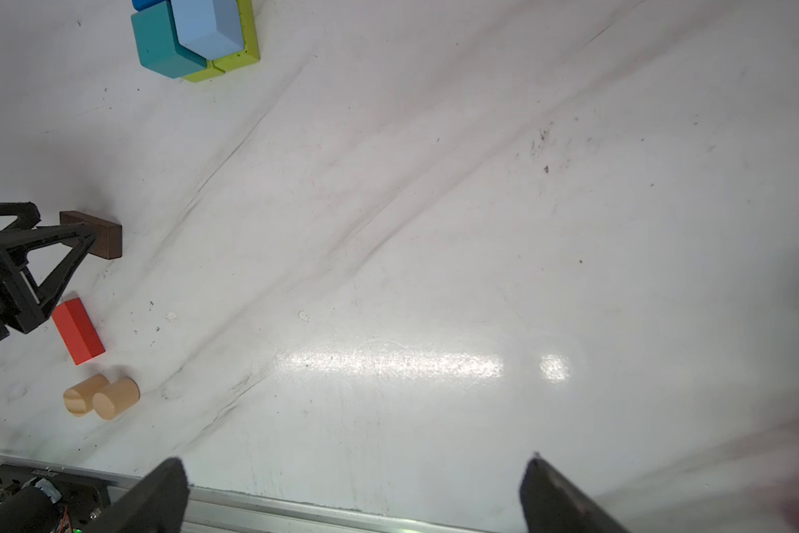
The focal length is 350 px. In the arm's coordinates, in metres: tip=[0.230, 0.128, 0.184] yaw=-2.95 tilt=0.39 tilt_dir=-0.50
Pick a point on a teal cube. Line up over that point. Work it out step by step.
Teal cube: pixel (163, 56)
Spot straight below the gripper: (419, 303)
Error right in the image ≈ -0.167 m
Error up in the image ≈ 0.155 m
Image right, in the arm's axes = (cos(yaw), sin(yaw)) = (cos(-2.95), sin(-2.95)) = (-0.982, -0.190)
Image up, in the arm's axes = (-sin(yaw), cos(yaw)) = (0.190, -0.982)
Move = error right × image right + error up × image up = -0.167 × (-0.982, -0.190) + 0.155 × (0.190, -0.982) = (0.193, -0.120) m
Target = tip + move = (0.230, 0.128) + (0.193, -0.120) = (0.423, 0.008) m
Length of the move = √(0.193² + (-0.120)²) = 0.227 m
Lined up to begin with (within 0.02 m)? 0.227 ≥ 0.02, so no
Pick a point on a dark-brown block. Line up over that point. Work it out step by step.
Dark-brown block: pixel (105, 249)
Spot straight below the gripper: (419, 303)
Error right in the image ≈ -0.285 m
Error up in the image ≈ 0.028 m
Image right, in the arm's axes = (cos(yaw), sin(yaw)) = (cos(-2.95), sin(-2.95)) = (-0.982, -0.190)
Image up, in the arm's axes = (-sin(yaw), cos(yaw)) = (0.190, -0.982)
Move = error right × image right + error up × image up = -0.285 × (-0.982, -0.190) + 0.028 × (0.190, -0.982) = (0.285, 0.027) m
Target = tip + move = (0.230, 0.128) + (0.285, 0.027) = (0.515, 0.155) m
Length of the move = √(0.285² + 0.027²) = 0.286 m
Lined up to begin with (within 0.02 m)? 0.286 ≥ 0.02, so no
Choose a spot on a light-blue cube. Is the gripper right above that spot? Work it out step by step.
Light-blue cube: pixel (204, 9)
Spot straight below the gripper: (419, 303)
Error right in the image ≈ -0.131 m
Error up in the image ≈ 0.175 m
Image right, in the arm's axes = (cos(yaw), sin(yaw)) = (cos(-2.95), sin(-2.95)) = (-0.982, -0.190)
Image up, in the arm's axes = (-sin(yaw), cos(yaw)) = (0.190, -0.982)
Move = error right × image right + error up × image up = -0.131 × (-0.982, -0.190) + 0.175 × (0.190, -0.982) = (0.162, -0.147) m
Target = tip + move = (0.230, 0.128) + (0.162, -0.147) = (0.392, -0.019) m
Length of the move = √(0.162² + (-0.147)²) = 0.219 m
Lined up (within 0.02 m)? 0.219 ≥ 0.02, so no
